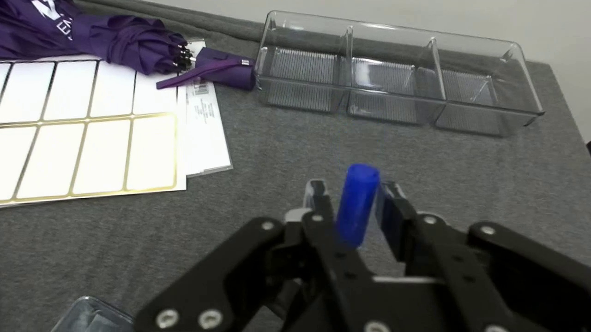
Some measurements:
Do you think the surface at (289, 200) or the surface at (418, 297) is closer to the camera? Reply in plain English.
The surface at (418, 297) is nearer the lens.

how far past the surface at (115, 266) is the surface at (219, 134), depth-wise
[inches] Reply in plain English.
The surface at (219, 134) sits 3.5 in further back.

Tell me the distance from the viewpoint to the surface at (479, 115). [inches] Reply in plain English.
Roughly 17.0 in.

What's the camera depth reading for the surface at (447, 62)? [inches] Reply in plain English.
It's about 19.1 in away.

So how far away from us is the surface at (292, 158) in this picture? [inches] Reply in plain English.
Somewhere near 15.2 in.

